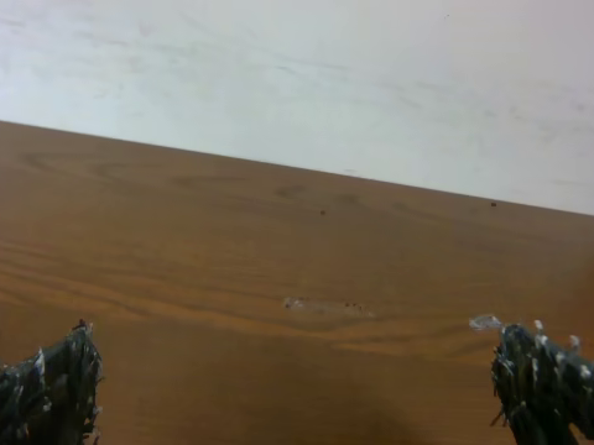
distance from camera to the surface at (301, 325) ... 33.3 cm
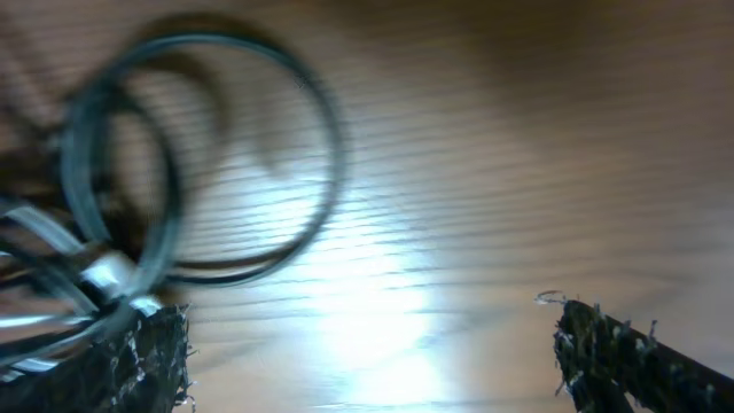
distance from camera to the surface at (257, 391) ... 19.1 cm
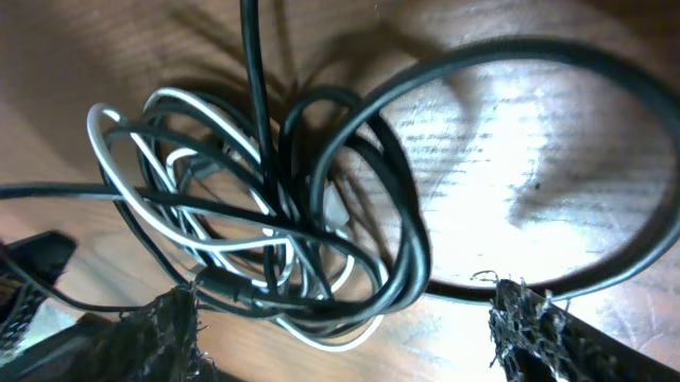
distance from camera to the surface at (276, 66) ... 10.8 cm
